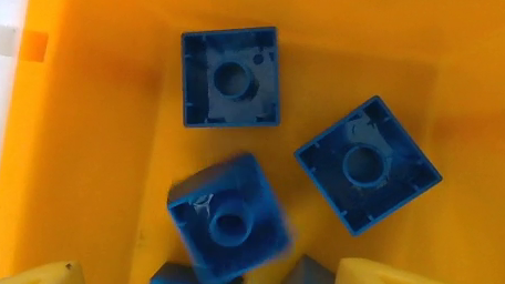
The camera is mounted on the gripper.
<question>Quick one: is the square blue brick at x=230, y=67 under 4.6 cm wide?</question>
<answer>Yes</answer>
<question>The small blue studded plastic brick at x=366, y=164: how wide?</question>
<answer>3.1 cm</answer>
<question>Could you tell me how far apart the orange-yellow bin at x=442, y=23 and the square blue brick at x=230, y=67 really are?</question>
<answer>6.2 cm</answer>
